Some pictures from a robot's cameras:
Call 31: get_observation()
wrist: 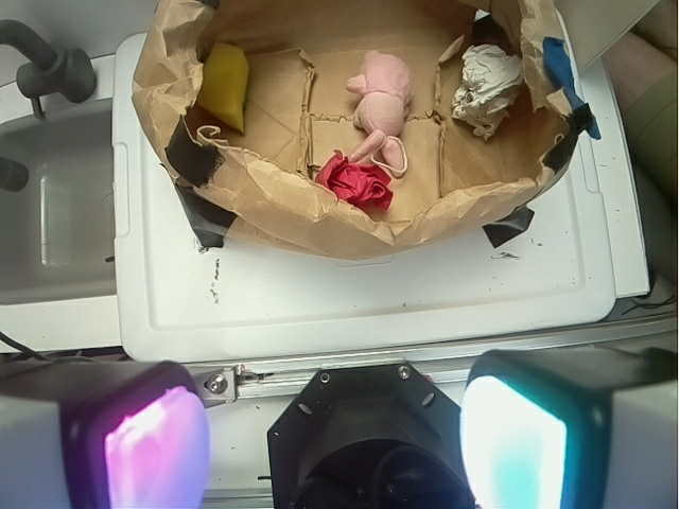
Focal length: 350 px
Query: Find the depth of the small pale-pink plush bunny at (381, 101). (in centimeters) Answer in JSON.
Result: {"answer_cm": 24.9}
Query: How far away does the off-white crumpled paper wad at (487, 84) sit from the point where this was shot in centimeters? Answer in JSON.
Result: {"answer_cm": 23.8}
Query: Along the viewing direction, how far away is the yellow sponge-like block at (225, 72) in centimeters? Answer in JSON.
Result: {"answer_cm": 26.2}
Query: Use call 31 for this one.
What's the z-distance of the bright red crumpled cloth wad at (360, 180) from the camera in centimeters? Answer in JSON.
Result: {"answer_cm": 23.7}
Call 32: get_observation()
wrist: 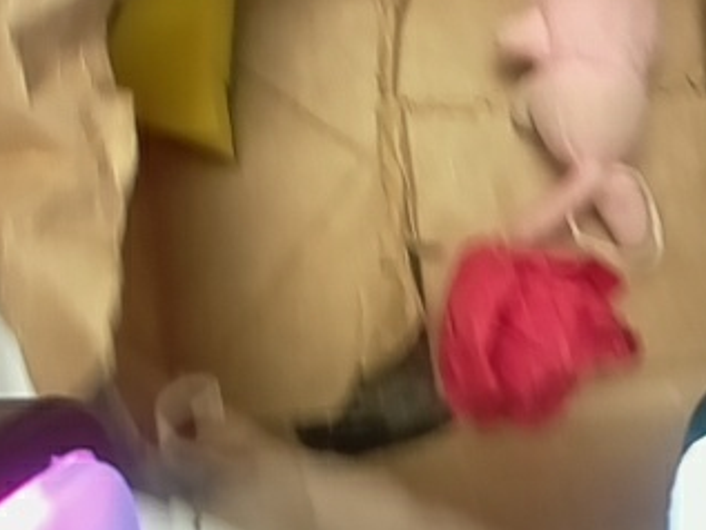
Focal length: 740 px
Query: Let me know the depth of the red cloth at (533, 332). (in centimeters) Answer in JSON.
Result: {"answer_cm": 18.8}
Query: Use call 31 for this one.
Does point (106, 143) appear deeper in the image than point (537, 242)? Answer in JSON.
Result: {"answer": true}
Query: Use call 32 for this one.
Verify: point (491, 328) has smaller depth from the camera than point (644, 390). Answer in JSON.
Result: {"answer": true}
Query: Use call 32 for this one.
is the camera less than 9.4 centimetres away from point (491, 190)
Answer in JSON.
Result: {"answer": false}
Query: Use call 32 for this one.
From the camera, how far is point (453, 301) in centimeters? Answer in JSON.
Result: {"answer_cm": 19.7}
